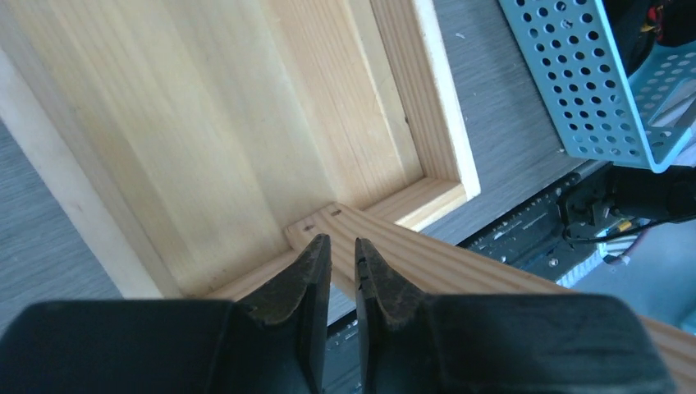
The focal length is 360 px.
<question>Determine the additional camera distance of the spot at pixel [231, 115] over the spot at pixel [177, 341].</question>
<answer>About 202 mm.</answer>
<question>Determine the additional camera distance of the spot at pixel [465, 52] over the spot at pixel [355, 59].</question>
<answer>About 42 mm.</answer>
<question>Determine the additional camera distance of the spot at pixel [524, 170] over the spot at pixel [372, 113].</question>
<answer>About 84 mm.</answer>
